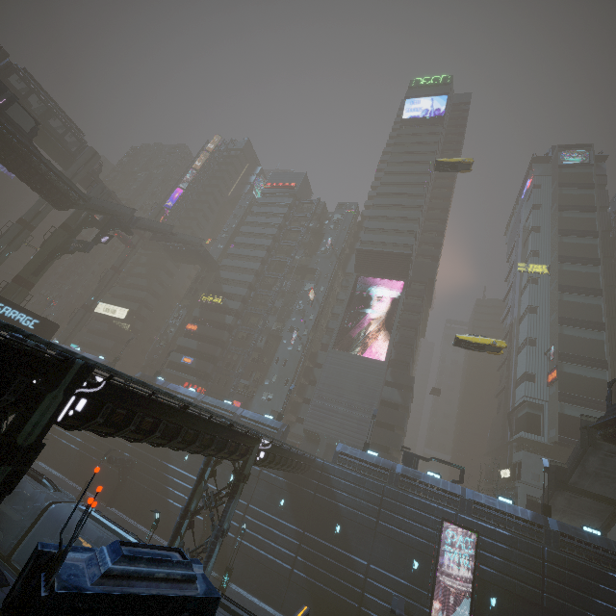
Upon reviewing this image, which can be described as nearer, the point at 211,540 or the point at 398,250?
the point at 211,540

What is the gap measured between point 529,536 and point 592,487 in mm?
7812

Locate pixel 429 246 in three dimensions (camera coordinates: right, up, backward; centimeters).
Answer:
(2267, 1138, -5734)

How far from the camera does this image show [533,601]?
72.5 feet

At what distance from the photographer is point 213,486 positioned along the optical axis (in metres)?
32.0

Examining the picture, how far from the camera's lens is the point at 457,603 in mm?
23203

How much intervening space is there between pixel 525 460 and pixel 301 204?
60803 millimetres

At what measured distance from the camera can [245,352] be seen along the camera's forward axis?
5178 centimetres

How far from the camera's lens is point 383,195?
58.4 metres

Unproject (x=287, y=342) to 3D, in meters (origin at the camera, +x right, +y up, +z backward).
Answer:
(-3.55, -5.87, -52.88)

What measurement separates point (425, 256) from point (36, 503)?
5756cm

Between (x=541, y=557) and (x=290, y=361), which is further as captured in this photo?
(x=290, y=361)

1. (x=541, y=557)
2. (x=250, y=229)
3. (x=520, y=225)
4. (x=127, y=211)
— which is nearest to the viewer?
(x=541, y=557)

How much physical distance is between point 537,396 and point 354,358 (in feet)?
89.1

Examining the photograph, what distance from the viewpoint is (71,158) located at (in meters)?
52.5

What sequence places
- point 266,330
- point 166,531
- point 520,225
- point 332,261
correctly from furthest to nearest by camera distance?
1. point 520,225
2. point 332,261
3. point 266,330
4. point 166,531

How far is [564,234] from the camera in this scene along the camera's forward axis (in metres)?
53.8

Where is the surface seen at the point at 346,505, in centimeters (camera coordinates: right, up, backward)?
(348, -1810, -2819)

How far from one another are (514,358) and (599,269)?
19.0m

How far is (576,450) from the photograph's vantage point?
27.0 meters

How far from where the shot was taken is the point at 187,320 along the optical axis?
61.1 metres

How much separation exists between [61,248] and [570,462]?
204 feet

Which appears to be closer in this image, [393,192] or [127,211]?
[127,211]
